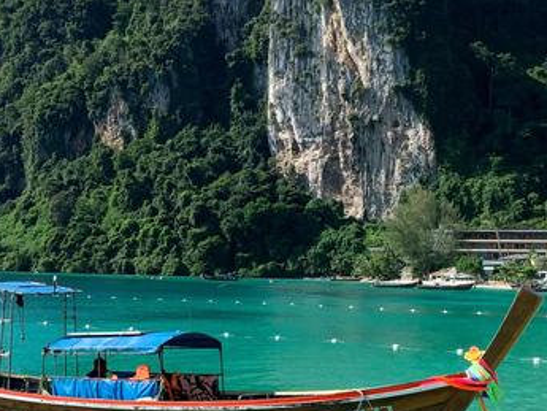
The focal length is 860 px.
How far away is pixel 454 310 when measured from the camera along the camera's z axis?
67380 mm

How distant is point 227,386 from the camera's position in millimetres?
29759

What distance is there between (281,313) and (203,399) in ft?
138

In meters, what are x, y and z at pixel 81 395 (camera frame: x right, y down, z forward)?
(-4.89, 4.85, 21.58)

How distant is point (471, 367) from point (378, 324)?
38631 mm

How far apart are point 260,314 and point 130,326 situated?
14.2 meters

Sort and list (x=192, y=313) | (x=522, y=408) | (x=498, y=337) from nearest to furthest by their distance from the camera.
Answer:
(x=498, y=337) < (x=522, y=408) < (x=192, y=313)

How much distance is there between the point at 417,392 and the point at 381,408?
85 cm

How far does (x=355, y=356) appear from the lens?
37711 mm

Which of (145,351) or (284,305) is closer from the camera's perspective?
(145,351)

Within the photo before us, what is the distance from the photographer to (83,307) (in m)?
64.9

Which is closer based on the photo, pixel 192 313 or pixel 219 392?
pixel 219 392

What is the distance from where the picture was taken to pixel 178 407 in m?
19.0

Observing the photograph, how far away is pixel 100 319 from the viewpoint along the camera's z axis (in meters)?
52.8

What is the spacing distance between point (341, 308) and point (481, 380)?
173ft

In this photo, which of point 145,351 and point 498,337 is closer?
point 498,337

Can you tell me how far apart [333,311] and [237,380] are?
33590 millimetres

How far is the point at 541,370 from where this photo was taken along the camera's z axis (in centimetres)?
3401

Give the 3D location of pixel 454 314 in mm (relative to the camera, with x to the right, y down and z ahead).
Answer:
(12870, 7838, 62391)

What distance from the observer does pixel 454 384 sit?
612 inches

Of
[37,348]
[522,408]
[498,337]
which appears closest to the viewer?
[498,337]

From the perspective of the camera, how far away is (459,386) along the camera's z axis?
15498mm

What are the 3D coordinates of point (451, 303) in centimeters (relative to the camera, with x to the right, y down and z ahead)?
(1527, 850, 7531)
